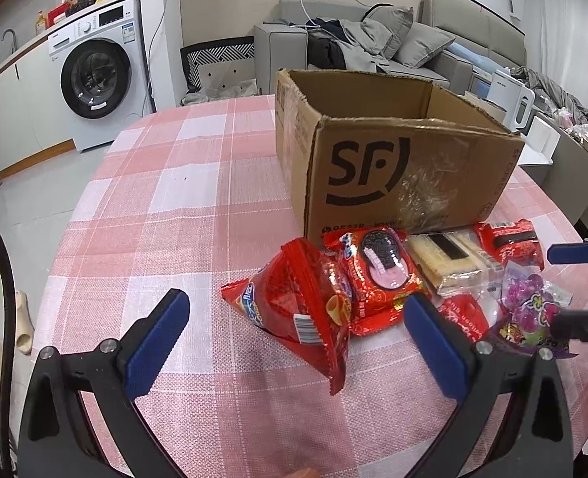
Which is at a greater distance from the camera, pixel (x=418, y=63) or pixel (x=497, y=226)?
pixel (x=418, y=63)
How far apart are pixel (x=322, y=206) and pixel (x=339, y=252) in real space, point to point in m? Number only.
0.039
pixel (x=339, y=252) further from lens than pixel (x=193, y=164)
nope
What depth does the camera see pixel (x=282, y=319) at in m? Number only.
0.130
So which is further, pixel (x=506, y=213) or pixel (x=322, y=206)?
pixel (x=506, y=213)
